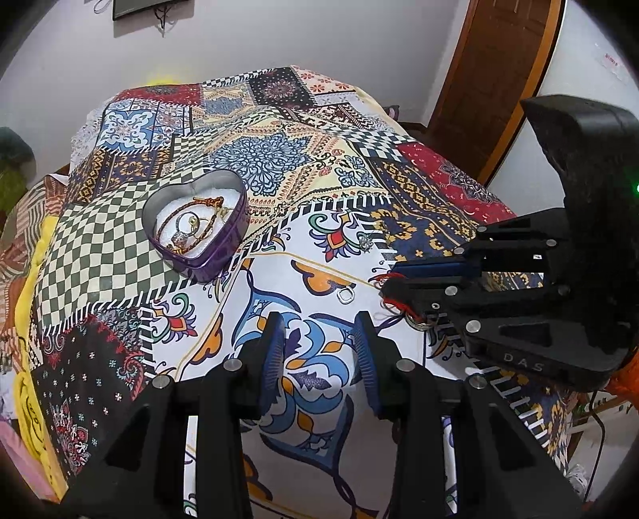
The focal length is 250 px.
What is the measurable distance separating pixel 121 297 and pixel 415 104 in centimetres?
229.6

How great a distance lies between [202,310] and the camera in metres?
0.169

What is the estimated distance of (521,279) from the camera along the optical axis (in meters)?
0.193

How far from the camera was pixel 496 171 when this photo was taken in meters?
0.964

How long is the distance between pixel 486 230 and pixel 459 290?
59 mm

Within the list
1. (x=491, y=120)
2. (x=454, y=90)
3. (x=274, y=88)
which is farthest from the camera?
(x=454, y=90)

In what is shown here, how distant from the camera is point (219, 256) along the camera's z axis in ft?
0.601

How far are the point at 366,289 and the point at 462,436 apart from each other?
112 mm

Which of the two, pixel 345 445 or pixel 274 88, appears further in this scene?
pixel 274 88

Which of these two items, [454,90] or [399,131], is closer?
[399,131]

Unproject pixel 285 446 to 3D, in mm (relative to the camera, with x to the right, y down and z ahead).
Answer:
(-17, 92, 92)

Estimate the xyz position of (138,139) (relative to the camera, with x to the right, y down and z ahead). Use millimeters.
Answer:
(-341, -222, 328)

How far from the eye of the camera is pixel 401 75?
141.9 centimetres

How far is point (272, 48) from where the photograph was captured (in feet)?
3.157

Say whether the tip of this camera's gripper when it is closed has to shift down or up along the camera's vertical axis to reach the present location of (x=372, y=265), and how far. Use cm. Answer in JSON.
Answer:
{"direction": "up", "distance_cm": 2.9}

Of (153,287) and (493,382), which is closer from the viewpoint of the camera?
(493,382)

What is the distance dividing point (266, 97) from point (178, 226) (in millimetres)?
545

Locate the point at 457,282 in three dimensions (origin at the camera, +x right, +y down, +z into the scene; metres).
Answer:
(0.074, 0.014, 0.118)

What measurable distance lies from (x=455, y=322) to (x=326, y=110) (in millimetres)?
593

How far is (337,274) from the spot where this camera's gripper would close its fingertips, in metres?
0.040

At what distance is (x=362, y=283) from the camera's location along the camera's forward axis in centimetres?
15.9

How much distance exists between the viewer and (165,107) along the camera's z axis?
0.403 meters

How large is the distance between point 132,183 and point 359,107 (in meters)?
0.551

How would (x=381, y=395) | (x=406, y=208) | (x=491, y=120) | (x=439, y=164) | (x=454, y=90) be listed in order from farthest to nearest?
(x=454, y=90), (x=491, y=120), (x=439, y=164), (x=406, y=208), (x=381, y=395)

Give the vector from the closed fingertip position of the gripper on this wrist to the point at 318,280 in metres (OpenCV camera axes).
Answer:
(-0.001, -0.020, 0.027)

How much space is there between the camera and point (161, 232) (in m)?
0.182

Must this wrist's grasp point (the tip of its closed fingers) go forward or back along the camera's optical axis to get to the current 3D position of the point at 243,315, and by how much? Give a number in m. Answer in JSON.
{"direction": "forward", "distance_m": 0.020}
